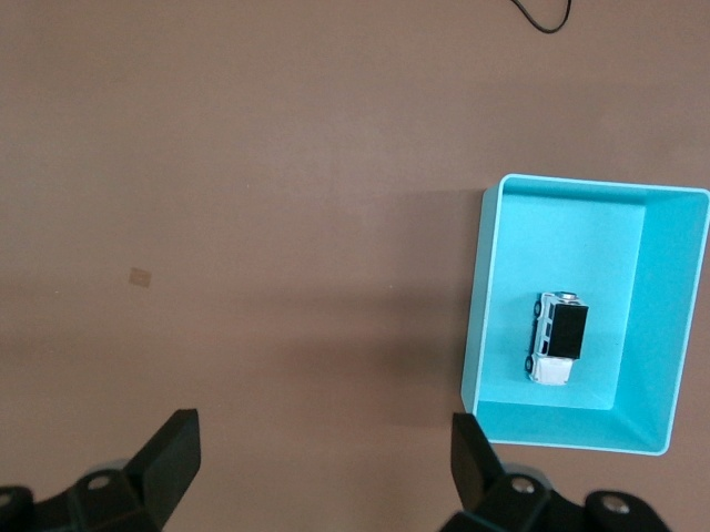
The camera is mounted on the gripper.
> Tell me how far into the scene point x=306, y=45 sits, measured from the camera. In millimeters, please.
That's 559 mm.
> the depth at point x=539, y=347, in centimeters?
57.4 cm from the camera.
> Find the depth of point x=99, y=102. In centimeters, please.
Approximately 57.1 cm.
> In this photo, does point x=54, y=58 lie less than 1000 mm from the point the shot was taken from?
yes
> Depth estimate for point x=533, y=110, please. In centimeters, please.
About 56.4 cm from the camera.
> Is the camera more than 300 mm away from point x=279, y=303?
yes
